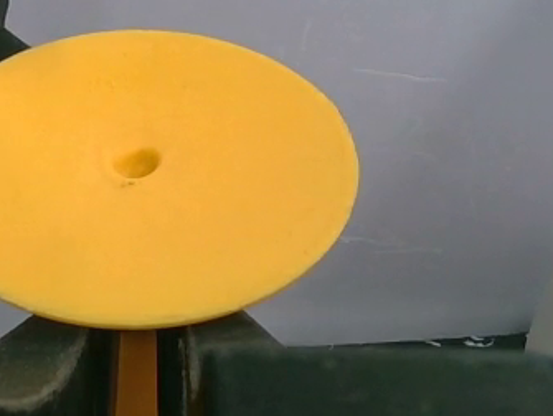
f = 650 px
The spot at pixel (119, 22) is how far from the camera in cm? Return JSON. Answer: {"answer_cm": 52.7}
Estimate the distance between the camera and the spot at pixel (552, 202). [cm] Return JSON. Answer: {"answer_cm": 76.5}
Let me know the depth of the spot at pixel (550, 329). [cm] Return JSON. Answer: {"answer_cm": 66.7}
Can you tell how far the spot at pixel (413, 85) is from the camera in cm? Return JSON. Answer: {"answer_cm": 63.3}
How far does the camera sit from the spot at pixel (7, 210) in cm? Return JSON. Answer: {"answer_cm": 9.8}
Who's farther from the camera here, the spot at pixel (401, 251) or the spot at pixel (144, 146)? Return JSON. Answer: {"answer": "spot at pixel (401, 251)"}
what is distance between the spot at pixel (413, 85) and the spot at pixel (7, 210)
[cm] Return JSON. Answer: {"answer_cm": 57.3}
